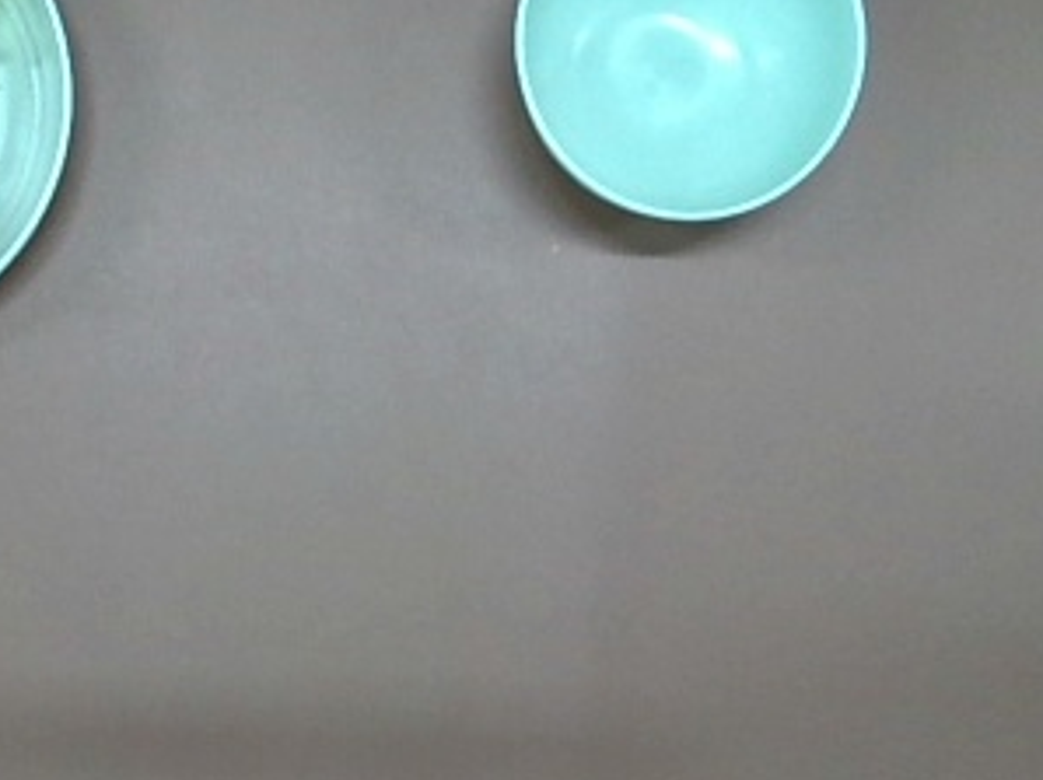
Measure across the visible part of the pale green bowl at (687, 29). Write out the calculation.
True span ≈ 13.6 cm
Opposite edges: (516, 40), (866, 40)
Apparent span = 866 − 516 = 350 px
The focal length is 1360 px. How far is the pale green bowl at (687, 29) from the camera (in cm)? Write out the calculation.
Depth = focal length × true span / apparent span = 1360 × 13.6 / 350 = 52.8 cm
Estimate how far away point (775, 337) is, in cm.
57.4
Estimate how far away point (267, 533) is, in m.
0.574
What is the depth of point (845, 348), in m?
0.575
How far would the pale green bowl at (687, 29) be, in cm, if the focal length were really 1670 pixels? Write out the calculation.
Depth = focal length × true span / apparent span = 1670 × 13.6 / 350 = 64.9 cm
